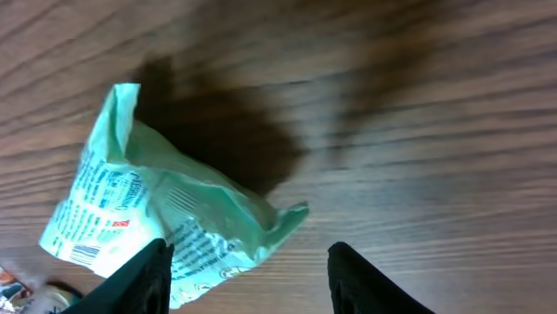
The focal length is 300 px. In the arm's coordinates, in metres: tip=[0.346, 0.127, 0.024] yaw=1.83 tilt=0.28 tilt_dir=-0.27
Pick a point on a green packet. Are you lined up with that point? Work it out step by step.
Green packet: at (147, 194)
Spot straight below the gripper: (257, 248)
Error right in the picture ≈ -0.036 m
Error up in the picture ≈ 0.015 m
Picture right, in the arm's axes = (cos(yaw), sin(yaw)) = (cos(1.83), sin(1.83)) = (-0.256, 0.967)
Picture up, in the arm's axes = (-sin(yaw), cos(yaw)) = (-0.967, -0.256)
Move = error right · picture right + error up · picture up = -0.036 · (-0.256, 0.967) + 0.015 · (-0.967, -0.256) = (-0.005, -0.039) m
Goal = tip + move = (0.346, 0.127) + (-0.005, -0.039) = (0.341, 0.088) m
Length of the move = √((-0.005)² + (-0.039)²) = 0.039 m
Lined up (within 0.02 m)? 0.039 ≥ 0.02, so no
